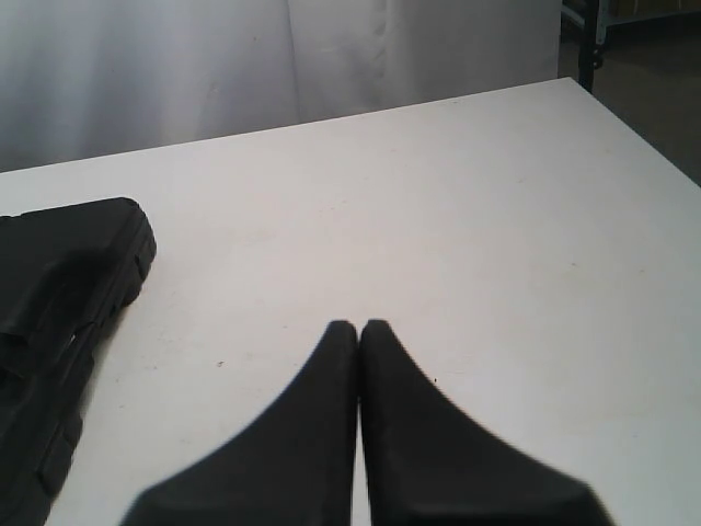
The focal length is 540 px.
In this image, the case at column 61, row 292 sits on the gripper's left.
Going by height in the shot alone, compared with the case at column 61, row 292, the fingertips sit lower.
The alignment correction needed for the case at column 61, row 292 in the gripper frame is 21 cm to the left and 10 cm down.
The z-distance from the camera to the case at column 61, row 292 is 40 cm.
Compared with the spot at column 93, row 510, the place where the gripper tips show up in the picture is higher.
